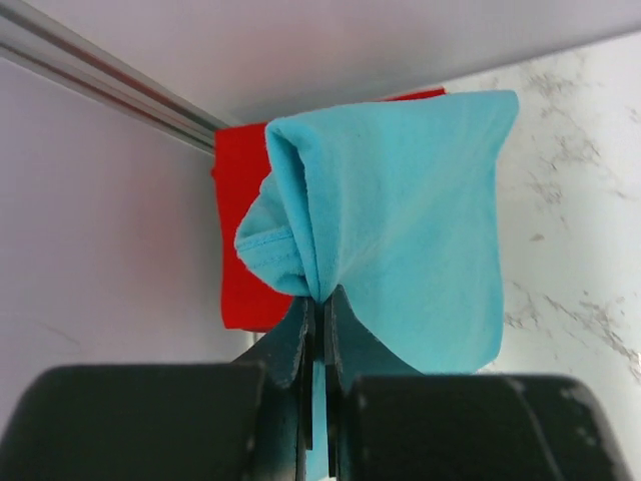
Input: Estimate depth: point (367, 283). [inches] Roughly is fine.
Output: 6 in
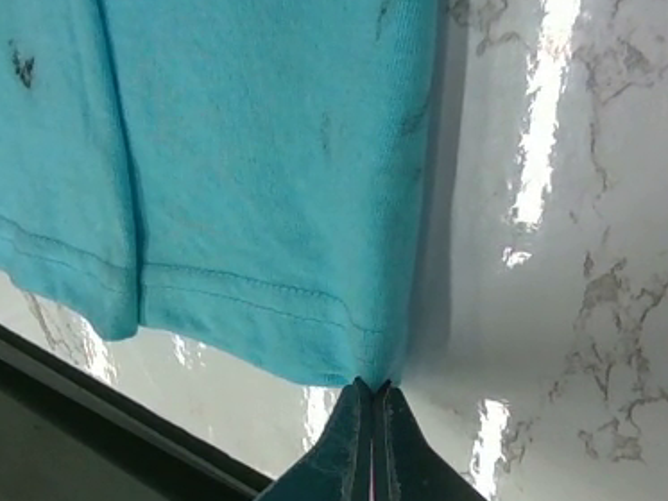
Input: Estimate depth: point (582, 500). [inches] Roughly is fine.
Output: 5 in
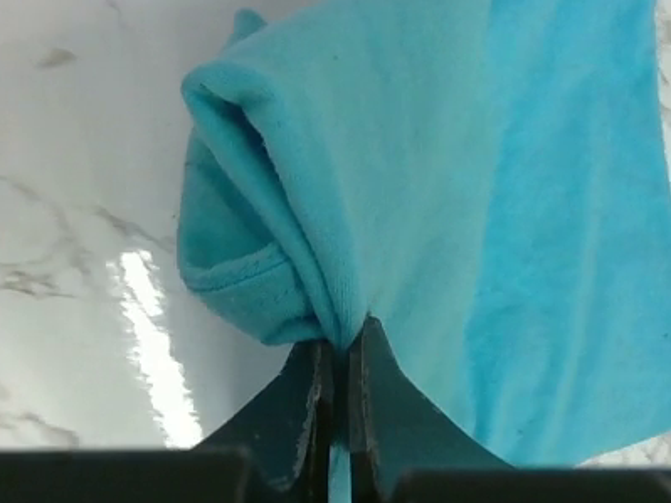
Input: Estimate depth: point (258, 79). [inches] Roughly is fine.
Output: 4 in
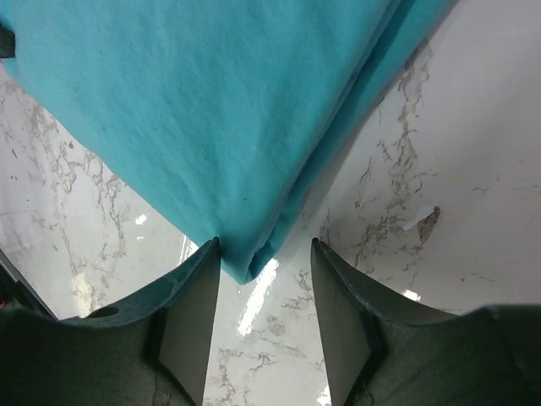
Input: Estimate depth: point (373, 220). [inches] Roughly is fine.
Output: 5 in
